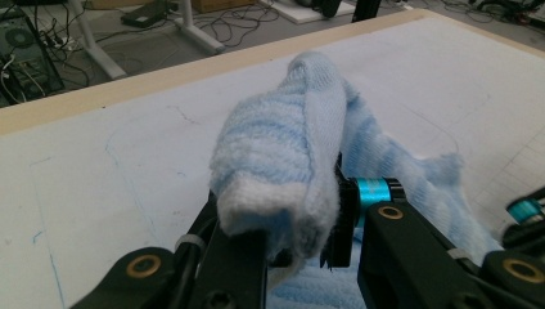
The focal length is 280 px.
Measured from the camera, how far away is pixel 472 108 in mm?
321

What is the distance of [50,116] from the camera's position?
24.8cm

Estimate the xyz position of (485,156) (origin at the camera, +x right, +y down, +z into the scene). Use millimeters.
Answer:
(202, 2, 263)

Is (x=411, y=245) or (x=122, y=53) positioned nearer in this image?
(x=411, y=245)

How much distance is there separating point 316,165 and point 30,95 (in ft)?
5.034

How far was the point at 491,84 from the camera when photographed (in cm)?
36.8

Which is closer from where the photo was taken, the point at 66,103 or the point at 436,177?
the point at 436,177

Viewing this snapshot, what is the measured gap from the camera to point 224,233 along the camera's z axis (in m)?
0.066

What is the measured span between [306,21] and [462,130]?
6.512ft

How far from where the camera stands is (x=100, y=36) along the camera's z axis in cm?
164.6

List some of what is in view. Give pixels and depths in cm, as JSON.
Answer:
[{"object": "towel", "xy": [283, 160], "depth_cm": 7.1}]

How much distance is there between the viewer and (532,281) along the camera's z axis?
2.04 inches

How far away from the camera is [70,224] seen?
0.178 meters

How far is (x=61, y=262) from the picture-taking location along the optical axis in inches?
6.36

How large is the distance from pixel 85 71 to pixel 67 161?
1.475m

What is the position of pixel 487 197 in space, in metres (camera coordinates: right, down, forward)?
(0.176, 0.035, 0.226)

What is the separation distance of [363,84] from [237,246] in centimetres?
31.5

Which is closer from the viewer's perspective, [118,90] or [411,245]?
[411,245]
